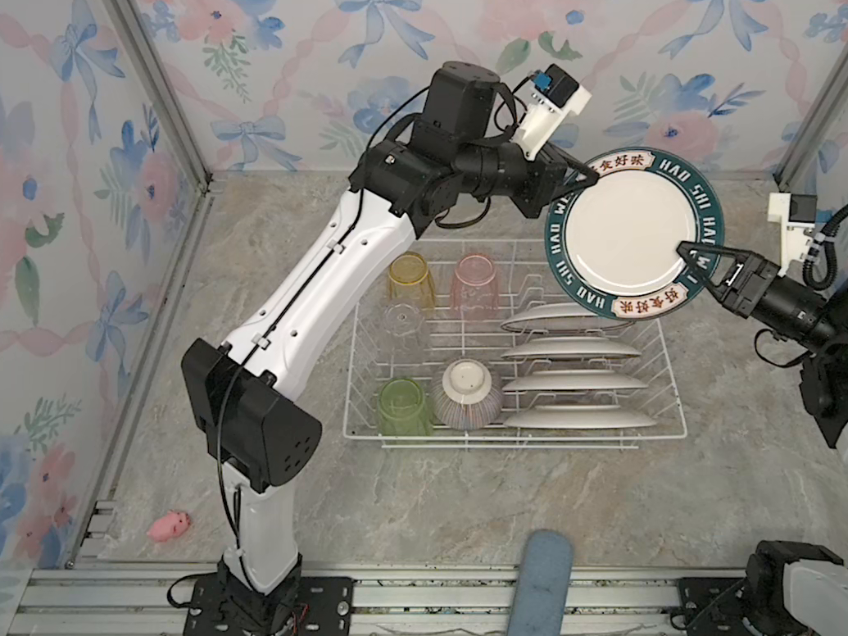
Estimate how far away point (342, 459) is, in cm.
87.5
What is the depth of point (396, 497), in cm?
84.4
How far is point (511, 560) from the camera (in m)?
0.80
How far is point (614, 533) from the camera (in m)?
0.82
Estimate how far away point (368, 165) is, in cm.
54.6
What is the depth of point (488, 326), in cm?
100.5
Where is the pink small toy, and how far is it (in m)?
(170, 520), 0.810 m
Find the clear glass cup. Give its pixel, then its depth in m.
(401, 330), 0.864 m
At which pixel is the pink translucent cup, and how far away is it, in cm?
(472, 297), 95.9 cm
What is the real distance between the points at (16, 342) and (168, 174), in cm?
49.0
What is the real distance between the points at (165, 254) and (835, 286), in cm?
124.3
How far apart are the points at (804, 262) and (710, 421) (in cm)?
35.8
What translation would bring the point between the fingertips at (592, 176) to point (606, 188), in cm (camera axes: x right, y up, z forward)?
1.6, -1.3, 0.1
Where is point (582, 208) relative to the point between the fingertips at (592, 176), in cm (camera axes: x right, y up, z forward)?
-1.1, -3.7, 0.0
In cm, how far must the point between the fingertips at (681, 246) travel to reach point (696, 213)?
4.1
